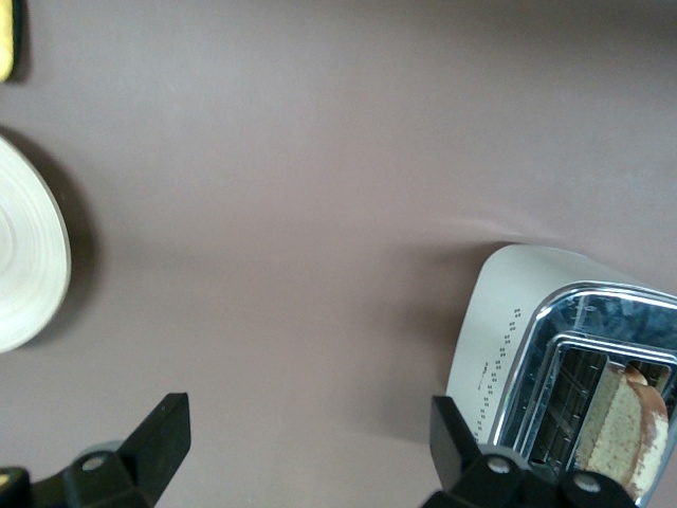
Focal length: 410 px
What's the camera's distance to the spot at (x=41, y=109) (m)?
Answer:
0.479
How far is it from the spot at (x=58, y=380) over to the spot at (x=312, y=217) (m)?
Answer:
0.424
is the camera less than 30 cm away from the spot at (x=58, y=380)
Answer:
no
